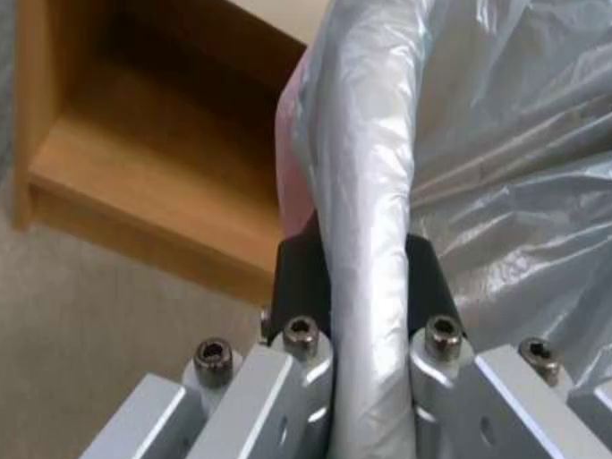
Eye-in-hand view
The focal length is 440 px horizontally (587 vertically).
Q: distance from camera to the spot at pixel column 191, row 328? Measure in cm. Return JSON.
A: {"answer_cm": 49.1}
Q: How far into the scene is the spot at pixel column 170, row 191, counting from the camera? Measure in cm. Return JSON.
A: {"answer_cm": 49.2}
Q: Distance between the spot at pixel column 178, row 238 and the spot at pixel column 170, row 191 please
Measure in cm. Return JSON.
A: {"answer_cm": 4.7}
